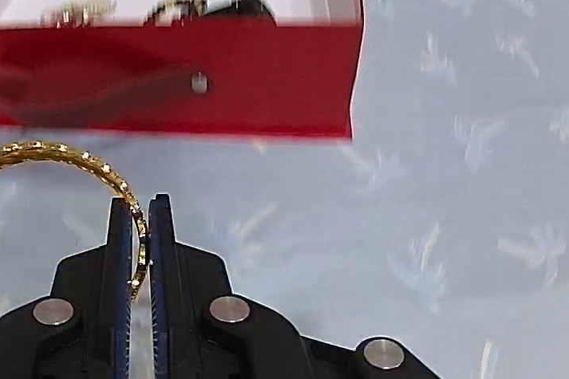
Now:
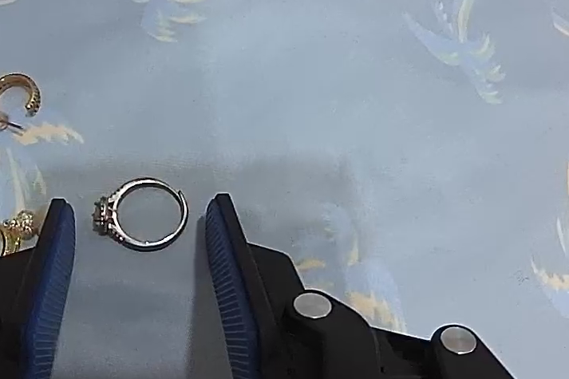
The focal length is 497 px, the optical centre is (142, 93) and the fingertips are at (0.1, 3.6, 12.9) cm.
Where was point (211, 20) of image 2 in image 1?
[262, 267]
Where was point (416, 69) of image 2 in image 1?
[387, 293]
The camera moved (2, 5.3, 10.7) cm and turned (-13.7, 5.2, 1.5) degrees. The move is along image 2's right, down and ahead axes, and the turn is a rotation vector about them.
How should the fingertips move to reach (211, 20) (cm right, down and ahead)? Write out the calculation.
In image 1: (262, 267)
Lens distortion: too large to triangulate
Estimated depth ≈ 16.5 cm
Right of the camera = (x − centre x) × depth / focal length = (211 − 142) × 16.5 / 497 = 2.3 cm
Down from the camera = (y − centre y) × depth / focal length = (20 − 93) × 16.5 / 497 = -2.4 cm
Offset = (right, down, depth) − fingertips = (2.3, -2.4, 16.5) − (0.1, 3.6, 12.9) = (2.2, -6.0, 3.6) cm
Is that point where the fingertips would close? no
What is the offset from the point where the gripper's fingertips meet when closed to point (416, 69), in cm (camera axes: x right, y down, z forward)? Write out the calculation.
In image 1: (387, 293)
Lens distortion: too large to triangulate
Estimated depth ≈ 14.5 cm
Right of the camera ≈ 9.0 cm
Down from the camera ≈ -0.8 cm
Offset = (right, down, depth) − fingertips = (9.0, -0.8, 14.5) − (0.1, 3.6, 12.9) = (8.9, -4.4, 1.6) cm
Is that point where the fingertips would close? no
